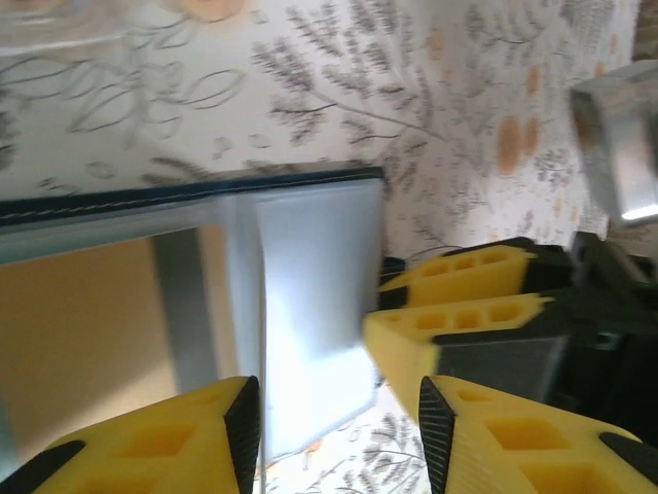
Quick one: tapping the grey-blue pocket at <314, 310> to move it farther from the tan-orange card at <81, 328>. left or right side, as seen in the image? left
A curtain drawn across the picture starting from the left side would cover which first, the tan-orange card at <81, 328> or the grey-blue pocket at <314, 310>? the tan-orange card
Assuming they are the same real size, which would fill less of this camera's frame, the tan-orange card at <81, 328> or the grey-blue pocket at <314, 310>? the grey-blue pocket
